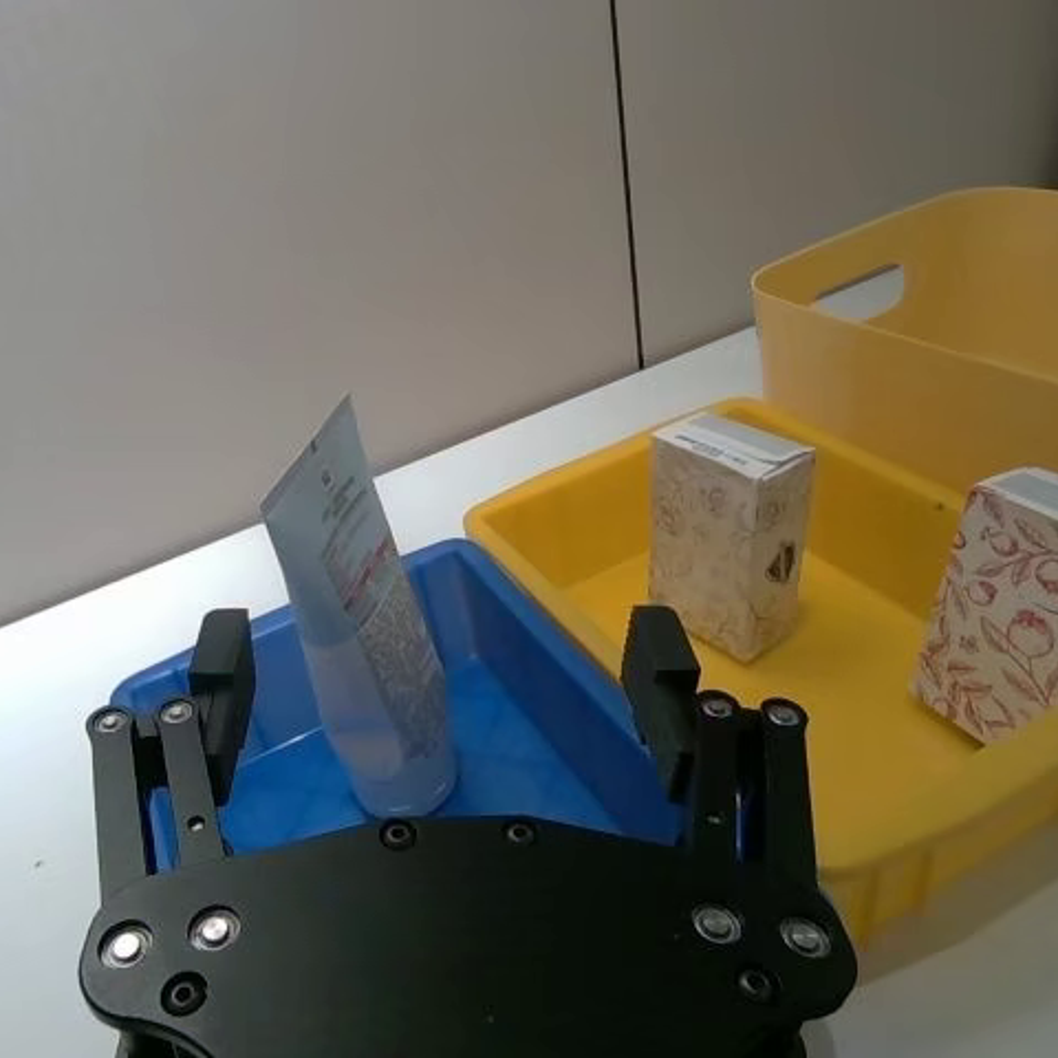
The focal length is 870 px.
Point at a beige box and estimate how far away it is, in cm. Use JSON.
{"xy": [730, 483], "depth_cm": 34.6}
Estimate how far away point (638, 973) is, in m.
0.106
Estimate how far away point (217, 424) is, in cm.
53.4
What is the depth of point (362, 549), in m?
0.284
